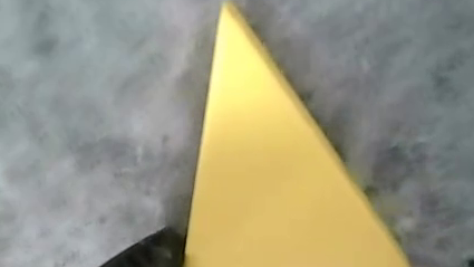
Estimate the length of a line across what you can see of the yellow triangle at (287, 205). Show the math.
Actual size ≈ 3.8 cm
Edges: (193, 192), (380, 218)
Size in the image = sqrt((380 - 193)^2 + (218 - 192)^2) = 189 px
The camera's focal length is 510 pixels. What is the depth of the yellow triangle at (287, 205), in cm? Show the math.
Distance from the camera = focal length * actual size / size in the image = 510 * 3.8 / 189 = 10.3 cm
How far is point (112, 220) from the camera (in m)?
0.115
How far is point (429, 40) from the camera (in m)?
0.092
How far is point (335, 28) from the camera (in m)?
0.092
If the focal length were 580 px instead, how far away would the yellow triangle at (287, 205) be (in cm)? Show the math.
Distance from the camera = focal length * actual size / size in the image = 580 * 3.8 / 189 = 11.7 cm
